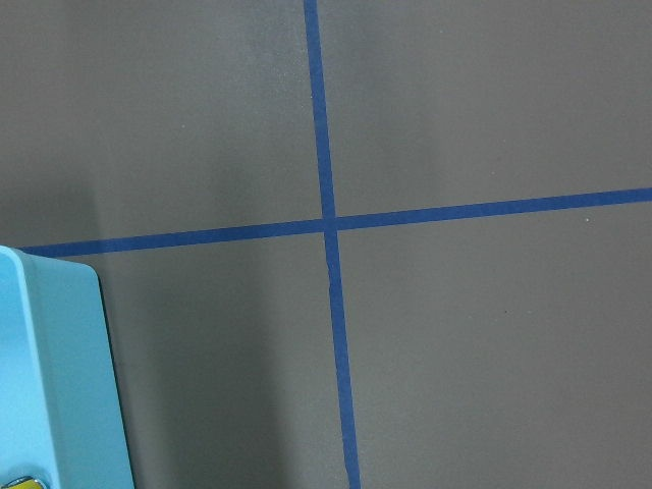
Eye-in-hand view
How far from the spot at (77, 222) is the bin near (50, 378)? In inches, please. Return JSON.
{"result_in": 5.2}
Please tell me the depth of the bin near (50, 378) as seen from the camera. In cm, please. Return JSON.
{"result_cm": 26.8}
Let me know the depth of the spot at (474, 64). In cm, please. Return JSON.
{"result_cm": 35.2}
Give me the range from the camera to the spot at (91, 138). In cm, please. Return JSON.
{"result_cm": 35.6}
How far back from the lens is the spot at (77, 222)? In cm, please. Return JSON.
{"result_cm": 35.5}
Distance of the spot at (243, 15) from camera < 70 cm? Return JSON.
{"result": true}
